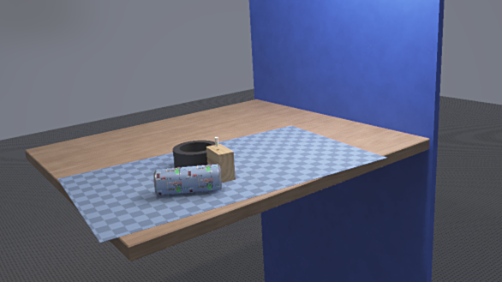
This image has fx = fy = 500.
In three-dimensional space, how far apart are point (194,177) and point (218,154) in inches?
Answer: 3.2 inches
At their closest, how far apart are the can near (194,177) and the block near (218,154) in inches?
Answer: 0.3 inches
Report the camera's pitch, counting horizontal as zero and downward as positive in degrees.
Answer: 17°
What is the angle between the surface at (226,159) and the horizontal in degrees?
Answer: 90°
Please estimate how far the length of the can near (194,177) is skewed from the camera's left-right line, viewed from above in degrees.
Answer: 6°
